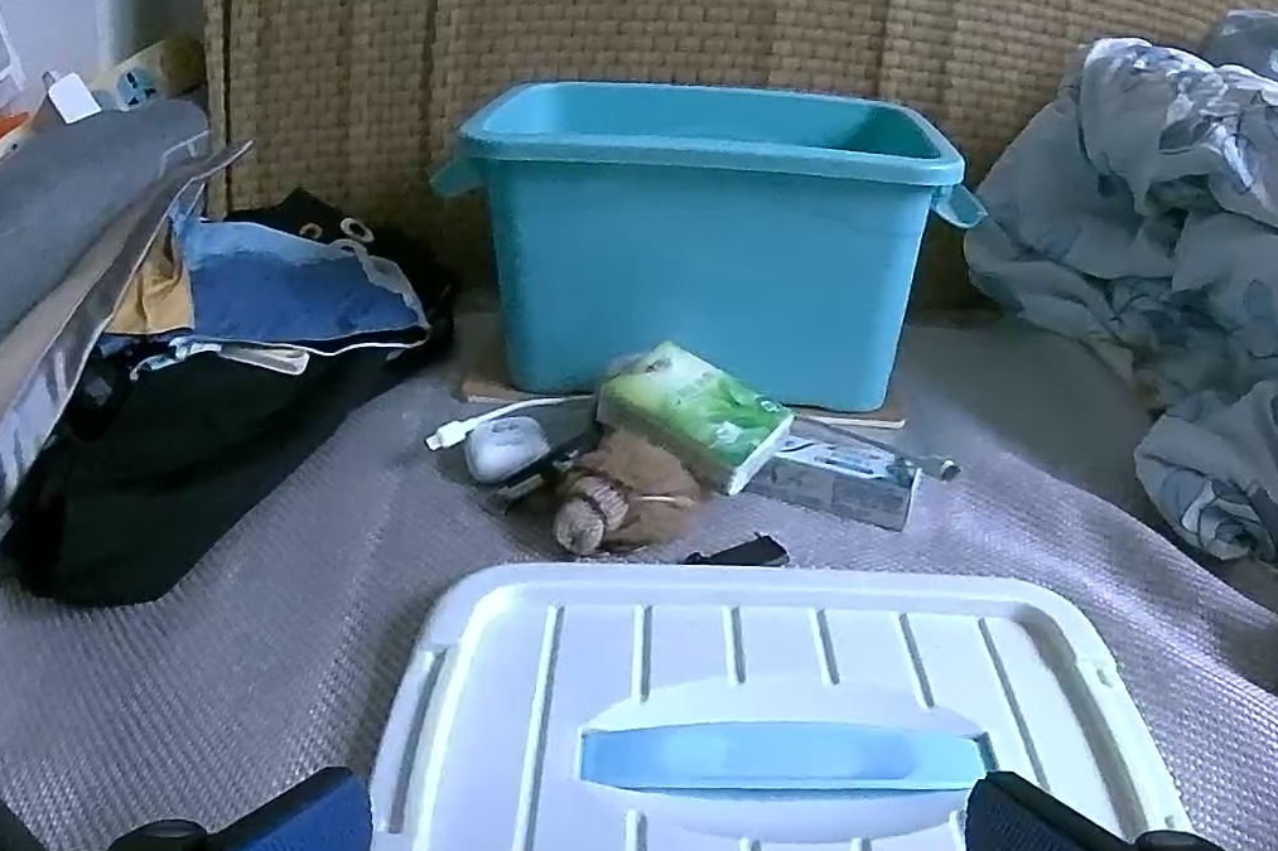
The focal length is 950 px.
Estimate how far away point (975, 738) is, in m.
0.31
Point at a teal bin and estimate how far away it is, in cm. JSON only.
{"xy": [746, 226], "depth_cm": 45.9}
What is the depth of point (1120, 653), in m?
0.36
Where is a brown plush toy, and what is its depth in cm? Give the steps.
Position in the image: (627, 493)
Edges: (577, 460), (660, 543)
Size in the image = √((660 - 577)² + (543 - 460)²) = 117 px
Actual size ≈ 5.0 cm
Depth = focal length × actual size / size in the image = 950 × 5.0 / 117 = 40.6 cm
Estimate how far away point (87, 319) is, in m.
0.42
